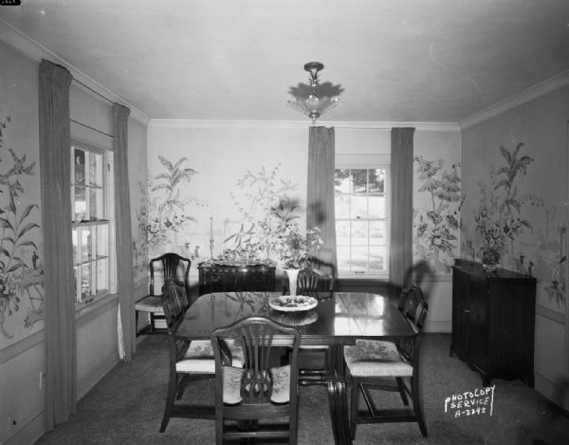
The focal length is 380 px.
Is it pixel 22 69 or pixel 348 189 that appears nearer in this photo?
pixel 22 69

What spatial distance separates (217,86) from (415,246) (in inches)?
137

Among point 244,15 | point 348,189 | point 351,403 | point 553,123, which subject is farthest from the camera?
point 348,189

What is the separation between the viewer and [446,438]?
9.41 ft

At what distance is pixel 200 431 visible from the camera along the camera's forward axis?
297cm

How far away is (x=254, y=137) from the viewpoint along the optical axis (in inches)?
212

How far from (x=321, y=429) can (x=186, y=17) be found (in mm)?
3090

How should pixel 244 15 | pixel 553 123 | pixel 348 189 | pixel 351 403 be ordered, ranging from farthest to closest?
1. pixel 348 189
2. pixel 553 123
3. pixel 351 403
4. pixel 244 15

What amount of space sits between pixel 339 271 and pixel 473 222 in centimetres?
191

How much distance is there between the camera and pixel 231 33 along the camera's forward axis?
2674 millimetres

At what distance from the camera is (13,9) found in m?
2.38

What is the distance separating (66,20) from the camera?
8.19ft

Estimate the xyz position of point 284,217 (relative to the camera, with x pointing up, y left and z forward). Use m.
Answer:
(0.07, -0.01, 5.39)

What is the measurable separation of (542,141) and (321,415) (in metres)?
3.31

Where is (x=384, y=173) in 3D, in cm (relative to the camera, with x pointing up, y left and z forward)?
(71, -145, 555)

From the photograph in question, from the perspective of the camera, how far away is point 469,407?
3.39 metres

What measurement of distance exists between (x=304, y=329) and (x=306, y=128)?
11.0ft

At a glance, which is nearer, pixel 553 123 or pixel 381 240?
pixel 553 123

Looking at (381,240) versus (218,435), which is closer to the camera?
(218,435)

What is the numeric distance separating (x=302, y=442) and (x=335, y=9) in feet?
9.69

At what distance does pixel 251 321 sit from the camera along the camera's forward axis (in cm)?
231

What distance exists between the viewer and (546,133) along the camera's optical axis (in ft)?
12.2

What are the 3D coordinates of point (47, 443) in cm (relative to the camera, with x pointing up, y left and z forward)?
(-161, 173, 280)
